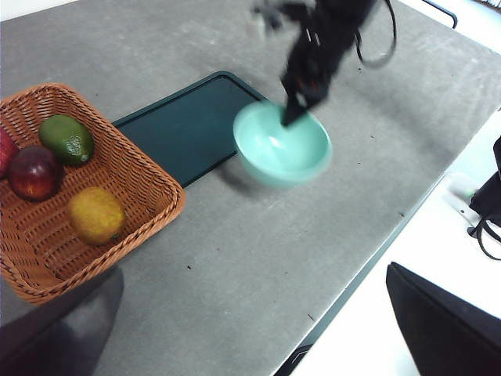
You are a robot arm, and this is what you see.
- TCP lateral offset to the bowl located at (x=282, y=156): right 0.036 meters
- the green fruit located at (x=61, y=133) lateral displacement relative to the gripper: left 0.248 meters
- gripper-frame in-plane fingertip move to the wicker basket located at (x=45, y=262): left 0.241 meters; down 0.151 meters
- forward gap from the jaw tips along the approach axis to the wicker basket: 0.248 meters
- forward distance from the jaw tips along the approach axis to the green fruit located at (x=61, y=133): 0.344 meters
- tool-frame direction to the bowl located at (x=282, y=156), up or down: down
